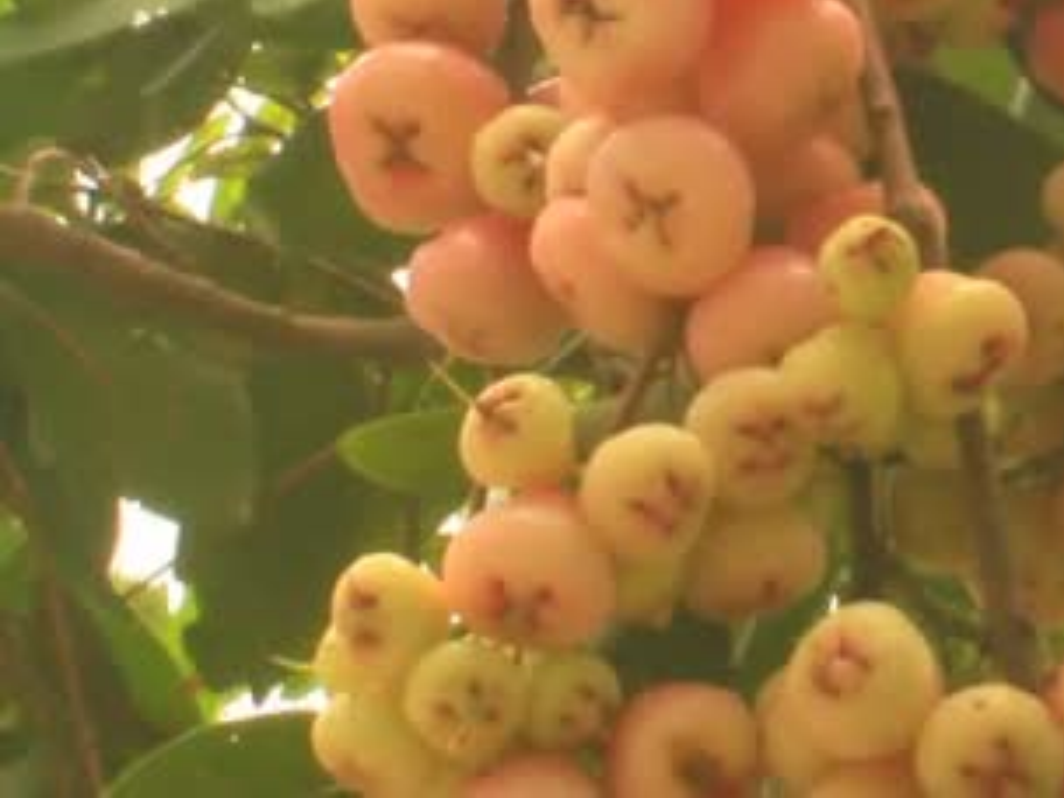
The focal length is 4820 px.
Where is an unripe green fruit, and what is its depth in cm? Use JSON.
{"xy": [862, 680], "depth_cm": 89.9}
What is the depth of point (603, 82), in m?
0.968
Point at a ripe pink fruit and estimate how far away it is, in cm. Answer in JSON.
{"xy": [621, 5], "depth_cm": 96.1}
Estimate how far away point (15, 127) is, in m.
1.284
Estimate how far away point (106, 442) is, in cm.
126.1
